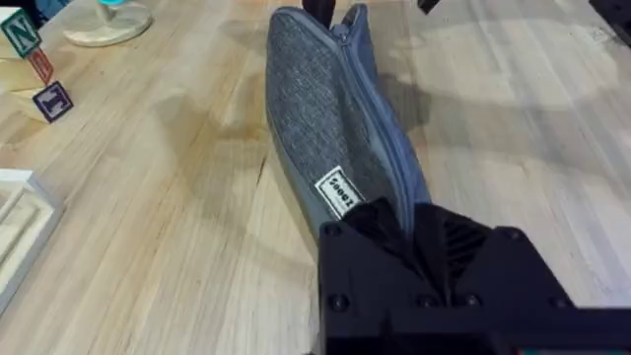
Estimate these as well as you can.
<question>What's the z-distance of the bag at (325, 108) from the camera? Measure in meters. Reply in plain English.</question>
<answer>Relative to the camera, the bag at (325, 108) sits at a depth of 0.233 m.</answer>
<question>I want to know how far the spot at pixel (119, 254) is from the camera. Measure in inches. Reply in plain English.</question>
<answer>Seen from the camera, the spot at pixel (119, 254) lies at a depth of 9.5 in.</answer>
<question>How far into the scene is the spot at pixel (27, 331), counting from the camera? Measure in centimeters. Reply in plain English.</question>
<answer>The spot at pixel (27, 331) appears at a camera distance of 20.9 cm.</answer>
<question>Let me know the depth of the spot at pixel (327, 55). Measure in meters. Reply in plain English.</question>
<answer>The estimated depth of the spot at pixel (327, 55) from the camera is 0.235 m.</answer>
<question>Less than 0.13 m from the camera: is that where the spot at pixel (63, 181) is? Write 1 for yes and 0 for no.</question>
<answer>0</answer>
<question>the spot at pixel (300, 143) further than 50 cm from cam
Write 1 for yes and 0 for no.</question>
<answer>0</answer>
